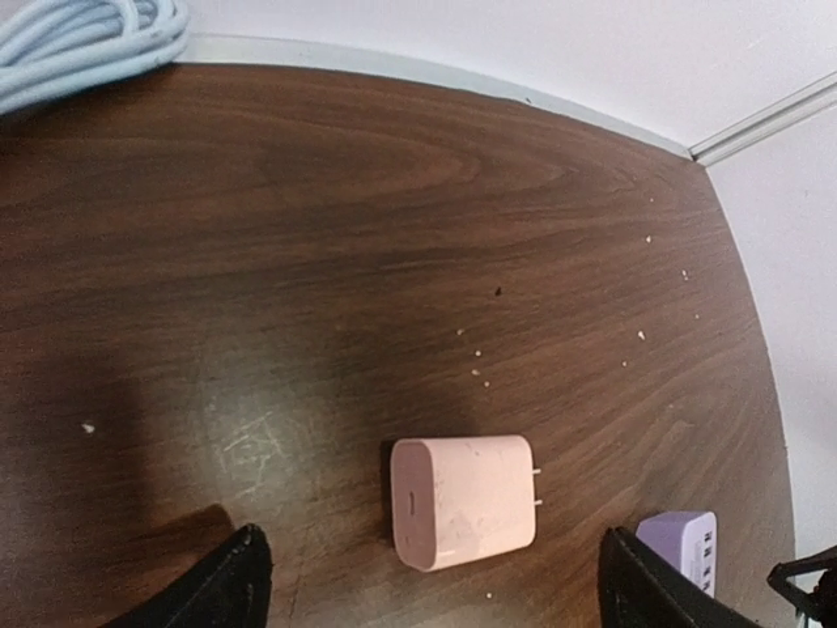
> If the robot picked up the strip, would it need to carry it left or right to reach the plug?
Left
> to bring the strip to the plug, closer to camera or farther from camera?
Closer
